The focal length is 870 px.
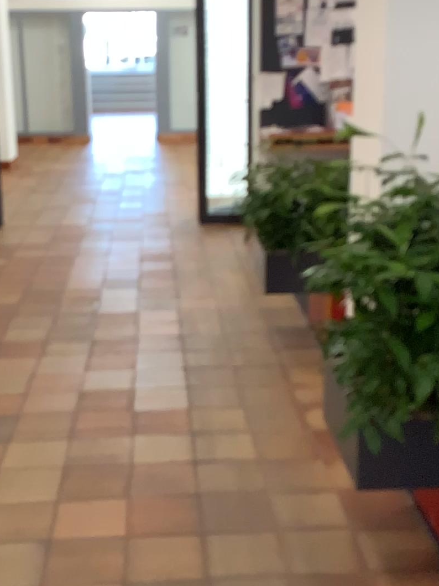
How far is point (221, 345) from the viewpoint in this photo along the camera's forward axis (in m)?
4.57

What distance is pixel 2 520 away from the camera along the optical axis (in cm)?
303

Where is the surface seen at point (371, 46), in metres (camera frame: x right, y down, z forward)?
(0.58, -0.93, 3.24)

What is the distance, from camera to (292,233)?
4.48 meters

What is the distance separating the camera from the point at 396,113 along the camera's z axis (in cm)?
329

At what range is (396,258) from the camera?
2.56 meters

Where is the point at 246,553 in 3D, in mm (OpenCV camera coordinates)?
(86, 824, 2836)

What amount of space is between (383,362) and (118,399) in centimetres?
172

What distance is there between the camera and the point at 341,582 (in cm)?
270

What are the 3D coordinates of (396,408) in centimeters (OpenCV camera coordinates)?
(50, 32, 250)

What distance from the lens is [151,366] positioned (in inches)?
170

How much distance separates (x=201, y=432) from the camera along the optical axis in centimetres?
366

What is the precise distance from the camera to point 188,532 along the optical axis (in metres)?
2.95
